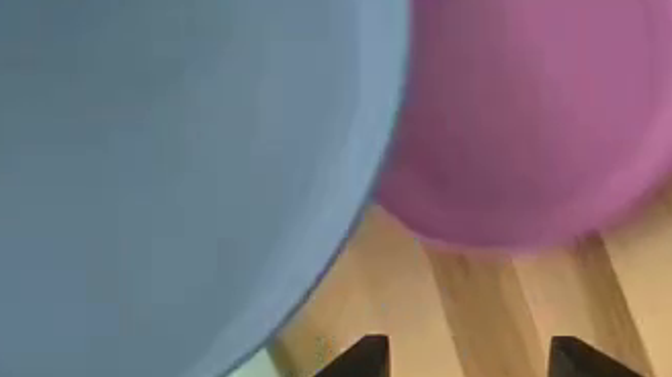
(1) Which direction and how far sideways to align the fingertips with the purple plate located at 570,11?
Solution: 2.5 inches right
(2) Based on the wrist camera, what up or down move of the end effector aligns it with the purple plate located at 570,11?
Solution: 2.2 inches up
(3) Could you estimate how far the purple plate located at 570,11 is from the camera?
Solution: around 12.9 inches
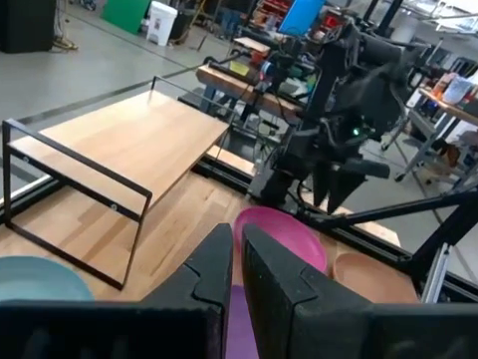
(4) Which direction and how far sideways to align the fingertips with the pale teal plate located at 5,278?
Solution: 10.7 inches left
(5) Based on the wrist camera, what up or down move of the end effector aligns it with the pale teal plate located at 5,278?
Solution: 7.8 inches down
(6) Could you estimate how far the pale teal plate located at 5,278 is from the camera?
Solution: around 16.0 inches
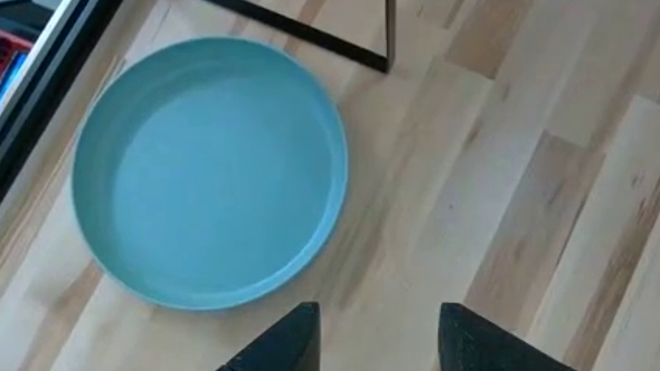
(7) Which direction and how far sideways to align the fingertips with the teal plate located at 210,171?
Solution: 4.0 inches left
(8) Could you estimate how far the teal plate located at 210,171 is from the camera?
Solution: around 13.7 inches
